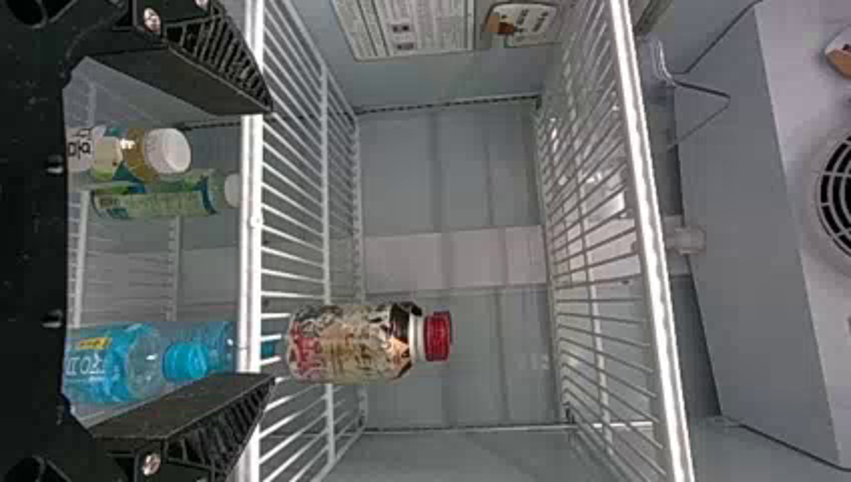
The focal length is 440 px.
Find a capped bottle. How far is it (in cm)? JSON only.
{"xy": [356, 344], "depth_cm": 34.3}
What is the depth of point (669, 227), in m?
0.609
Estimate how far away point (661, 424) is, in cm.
28.0
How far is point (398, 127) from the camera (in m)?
0.687
